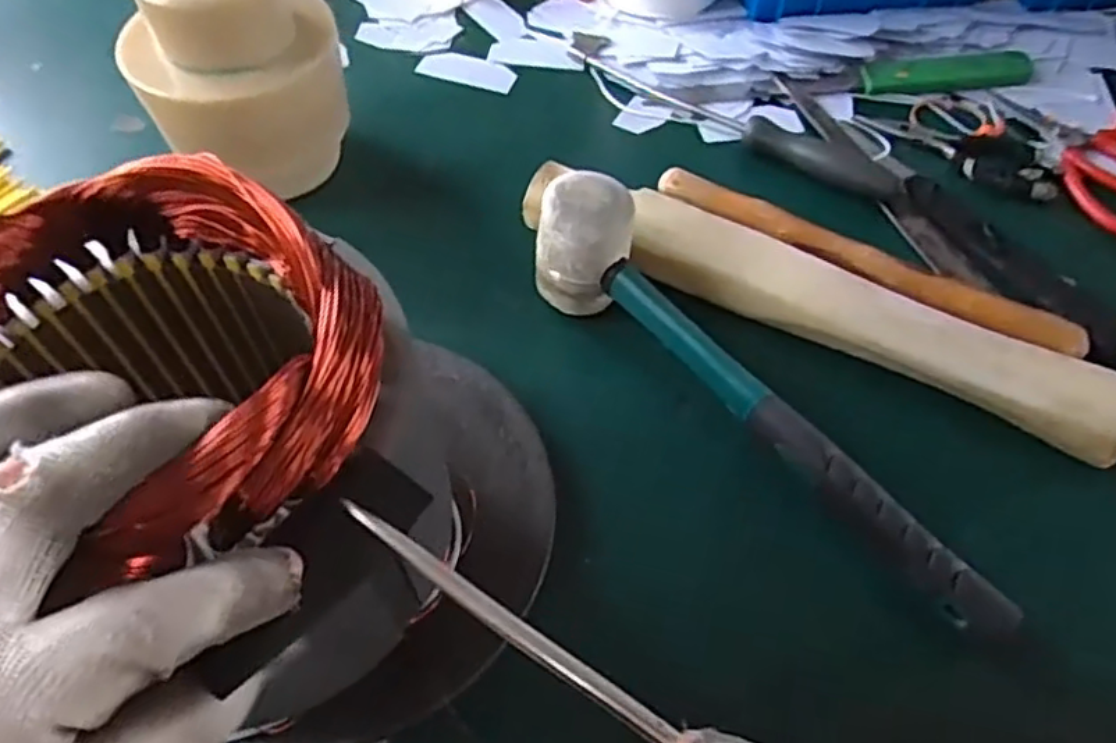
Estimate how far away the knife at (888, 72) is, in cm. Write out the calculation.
Edges: (789, 83), (1035, 64)
Physical size parallel to the image plane ≈ 17.2 cm
Size in pixels = √((1035 - 789)² + (83 - 64)²) = 247 px
Focal length ≈ 800 px
Depth = focal length · physical size / size in pixels = 800 · 17.2 / 247 = 55.7 cm
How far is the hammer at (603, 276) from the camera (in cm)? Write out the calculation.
Edges: (556, 171), (991, 636)
Physical size parallel to the image plane ≈ 30.1 cm
Size in pixels = √((991 - 556)² + (636 - 171)²) = 637 px
Depth = focal length · physical size / size in pixels = 800 · 30.1 / 637 = 37.8 cm
